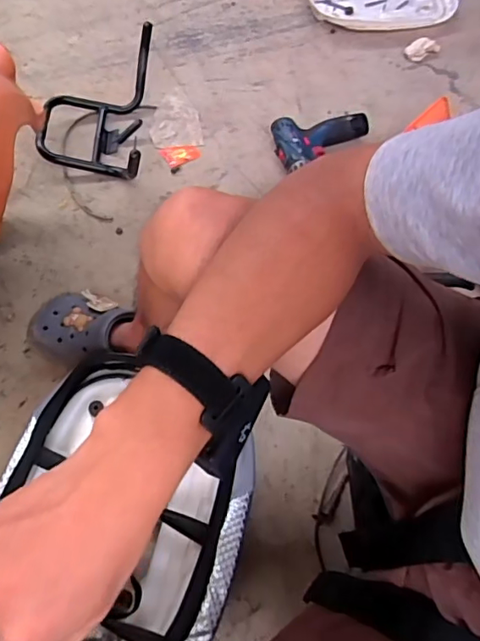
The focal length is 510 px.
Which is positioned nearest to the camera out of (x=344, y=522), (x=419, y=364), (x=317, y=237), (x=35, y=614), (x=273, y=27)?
(x=35, y=614)

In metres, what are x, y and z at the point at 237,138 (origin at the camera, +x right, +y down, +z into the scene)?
(-0.010, -0.363, 0.967)

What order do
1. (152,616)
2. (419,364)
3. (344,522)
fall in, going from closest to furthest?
1. (419,364)
2. (152,616)
3. (344,522)

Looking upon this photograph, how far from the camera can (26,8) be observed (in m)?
1.06

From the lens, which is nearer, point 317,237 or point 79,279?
point 317,237

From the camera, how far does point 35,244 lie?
2.719ft

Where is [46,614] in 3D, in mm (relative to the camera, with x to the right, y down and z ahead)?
(-91, 132, 244)

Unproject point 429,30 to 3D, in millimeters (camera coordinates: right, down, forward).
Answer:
(428, -673, 1146)

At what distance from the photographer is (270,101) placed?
3.308 ft

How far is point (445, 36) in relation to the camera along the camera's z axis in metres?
1.15

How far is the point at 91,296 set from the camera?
742mm

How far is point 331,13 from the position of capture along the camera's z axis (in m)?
1.12

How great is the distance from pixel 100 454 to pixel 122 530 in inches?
1.49

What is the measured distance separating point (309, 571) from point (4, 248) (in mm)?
661

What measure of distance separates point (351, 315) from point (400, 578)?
9.23 inches

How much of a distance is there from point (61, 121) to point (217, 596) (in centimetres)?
83.1

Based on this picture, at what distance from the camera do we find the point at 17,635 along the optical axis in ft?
0.78

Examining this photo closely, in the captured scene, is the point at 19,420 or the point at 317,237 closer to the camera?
the point at 317,237

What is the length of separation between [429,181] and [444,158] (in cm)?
1.4

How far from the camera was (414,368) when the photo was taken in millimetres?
389

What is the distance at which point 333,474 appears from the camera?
2.423 feet

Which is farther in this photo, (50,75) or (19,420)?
(50,75)

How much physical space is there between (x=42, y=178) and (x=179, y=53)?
0.43 meters
